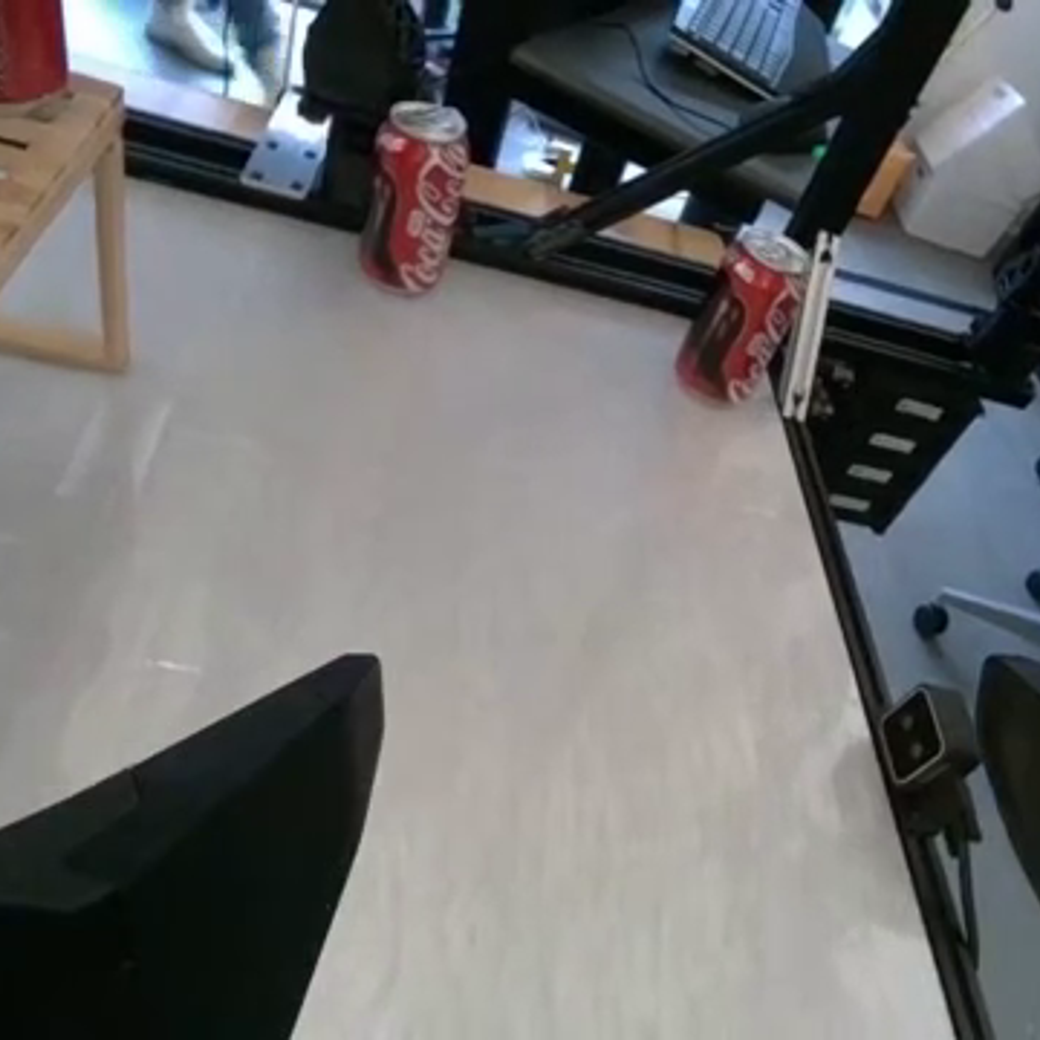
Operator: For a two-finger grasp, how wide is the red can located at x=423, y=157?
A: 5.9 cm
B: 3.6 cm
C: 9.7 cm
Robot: A: 5.9 cm
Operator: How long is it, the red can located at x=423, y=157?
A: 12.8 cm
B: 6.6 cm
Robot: A: 12.8 cm
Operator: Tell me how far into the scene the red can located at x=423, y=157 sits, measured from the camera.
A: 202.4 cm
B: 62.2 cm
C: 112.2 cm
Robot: B: 62.2 cm
